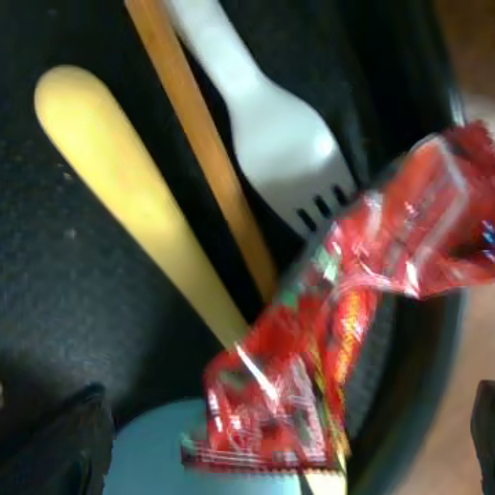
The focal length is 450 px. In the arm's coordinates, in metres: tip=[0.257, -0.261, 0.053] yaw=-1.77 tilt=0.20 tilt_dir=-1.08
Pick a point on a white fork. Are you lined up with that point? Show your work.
White fork: pixel (267, 124)
Going straight down, the gripper lands at: (283, 369)
Offset right in the picture ≈ -0.001 m
Offset up in the picture ≈ 0.056 m
Picture right, in the arm's axes = (cos(yaw), sin(yaw)) = (cos(-1.77), sin(-1.77)) = (-0.198, -0.980)
Picture up, in the arm's axes = (-sin(yaw), cos(yaw)) = (0.980, -0.198)
Move = offset right × picture right + offset up × picture up = -0.001 × (-0.198, -0.980) + 0.056 × (0.980, -0.198) = (0.055, -0.010) m
New position = tip + move = (0.257, -0.261) + (0.055, -0.010) = (0.312, -0.271) m
Distance to move = √(0.055² + (-0.010)²) = 0.056 m
Lined up (within 0.02 m)? 0.056 ≥ 0.02, so no
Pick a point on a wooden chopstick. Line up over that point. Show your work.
Wooden chopstick: pixel (198, 151)
Going straight down, the gripper lands at: (283, 369)
Offset right in the picture ≈ -0.019 m
Offset up in the picture ≈ 0.048 m
Picture right, in the arm's axes = (cos(yaw), sin(yaw)) = (cos(-1.77), sin(-1.77)) = (-0.198, -0.980)
Picture up, in the arm's axes = (-sin(yaw), cos(yaw)) = (0.980, -0.198)
Move = offset right × picture right + offset up × picture up = -0.019 × (-0.198, -0.980) + 0.048 × (0.980, -0.198) = (0.051, 0.009) m
New position = tip + move = (0.257, -0.261) + (0.051, 0.009) = (0.308, -0.252) m
Distance to move = √(0.051² + 0.009²) = 0.052 m
Lined up before moving (within 0.02 m)? 0.052 ≥ 0.02, so no
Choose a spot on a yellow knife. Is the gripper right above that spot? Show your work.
Yellow knife: pixel (129, 193)
Going straight down, the gripper lands at: (283, 369)
Offset right in the picture ≈ -0.039 m
Offset up in the picture ≈ 0.037 m
Picture right, in the arm's axes = (cos(yaw), sin(yaw)) = (cos(-1.77), sin(-1.77)) = (-0.198, -0.980)
Picture up, in the arm's axes = (-sin(yaw), cos(yaw)) = (0.980, -0.198)
Move = offset right × picture right + offset up × picture up = -0.039 × (-0.198, -0.980) + 0.037 × (0.980, -0.198) = (0.044, 0.031) m
New position = tip + move = (0.257, -0.261) + (0.044, 0.031) = (0.301, -0.230) m
Distance to move = √(0.044² + 0.031²) = 0.054 m
Lined up (within 0.02 m)? 0.054 ≥ 0.02, so no
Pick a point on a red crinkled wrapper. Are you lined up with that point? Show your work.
Red crinkled wrapper: pixel (370, 289)
Going straight down, the gripper lands at: (283, 369)
Offset right in the picture ≈ 0.024 m
Offset up in the picture ≈ 0.015 m
Picture right, in the arm's axes = (cos(yaw), sin(yaw)) = (cos(-1.77), sin(-1.77)) = (-0.198, -0.980)
Picture up, in the arm's axes = (-sin(yaw), cos(yaw)) = (0.980, -0.198)
Move = offset right × picture right + offset up × picture up = 0.024 × (-0.198, -0.980) + 0.015 × (0.980, -0.198) = (0.010, -0.026) m
New position = tip + move = (0.257, -0.261) + (0.010, -0.026) = (0.267, -0.287) m
Distance to move = √(0.010² + (-0.026)²) = 0.028 m
Lined up (within 0.02 m)? 0.028 ≥ 0.02, so no
